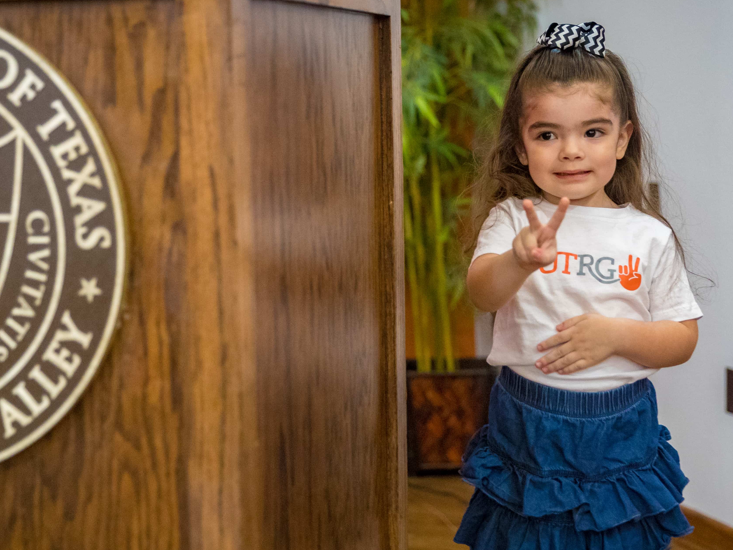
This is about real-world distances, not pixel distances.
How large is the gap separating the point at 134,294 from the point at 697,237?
1896mm

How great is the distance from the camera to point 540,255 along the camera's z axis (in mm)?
1066

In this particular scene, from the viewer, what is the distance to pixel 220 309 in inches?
27.0

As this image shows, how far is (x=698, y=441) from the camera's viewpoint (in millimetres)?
2414

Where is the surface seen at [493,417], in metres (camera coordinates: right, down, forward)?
(0.18, 0.20, 1.38)

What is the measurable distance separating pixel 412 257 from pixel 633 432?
1.73 meters

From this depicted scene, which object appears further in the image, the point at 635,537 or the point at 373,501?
the point at 635,537

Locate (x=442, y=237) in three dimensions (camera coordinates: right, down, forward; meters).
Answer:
(0.23, -0.11, 2.92)

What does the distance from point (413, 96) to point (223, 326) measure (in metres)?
2.14

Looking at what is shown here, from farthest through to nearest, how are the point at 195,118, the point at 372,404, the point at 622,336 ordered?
the point at 622,336 → the point at 372,404 → the point at 195,118

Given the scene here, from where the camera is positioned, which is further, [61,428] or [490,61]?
[490,61]

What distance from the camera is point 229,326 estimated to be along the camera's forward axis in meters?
0.69

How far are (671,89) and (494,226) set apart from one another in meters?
1.30

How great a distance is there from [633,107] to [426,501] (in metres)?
1.69

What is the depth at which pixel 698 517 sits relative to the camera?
7.89 ft

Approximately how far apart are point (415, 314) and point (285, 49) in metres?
2.31

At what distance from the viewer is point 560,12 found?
2.92 metres

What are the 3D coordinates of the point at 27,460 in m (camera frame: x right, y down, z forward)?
(-0.26, 0.14, 0.73)

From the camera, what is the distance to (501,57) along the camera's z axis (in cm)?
291

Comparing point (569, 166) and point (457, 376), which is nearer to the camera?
point (569, 166)

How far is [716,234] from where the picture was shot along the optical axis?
228 cm

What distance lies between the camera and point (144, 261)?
0.70m

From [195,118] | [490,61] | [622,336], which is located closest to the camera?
[195,118]
